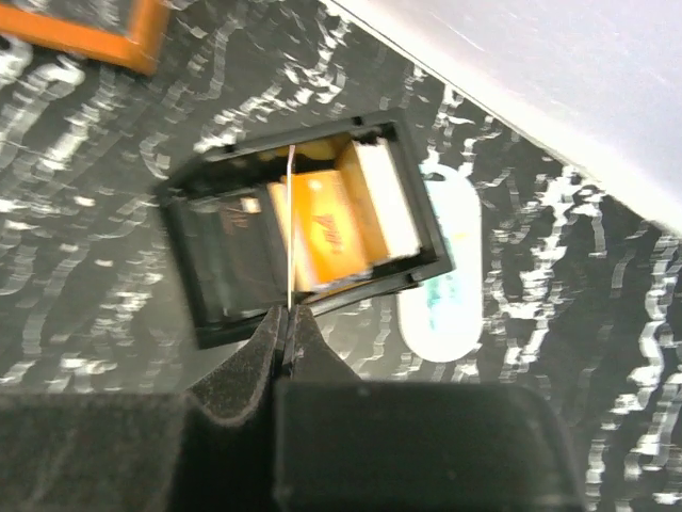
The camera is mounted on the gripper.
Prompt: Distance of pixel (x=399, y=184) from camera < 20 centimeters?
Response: No.

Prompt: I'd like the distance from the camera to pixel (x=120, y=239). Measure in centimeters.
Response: 33.7 centimeters.

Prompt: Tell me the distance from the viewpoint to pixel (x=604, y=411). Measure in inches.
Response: 16.8 inches.

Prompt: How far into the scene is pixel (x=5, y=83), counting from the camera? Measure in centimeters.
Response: 32.9 centimeters.

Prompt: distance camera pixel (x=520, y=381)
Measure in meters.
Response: 0.409 meters.

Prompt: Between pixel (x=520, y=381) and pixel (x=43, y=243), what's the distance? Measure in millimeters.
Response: 400 millimeters.

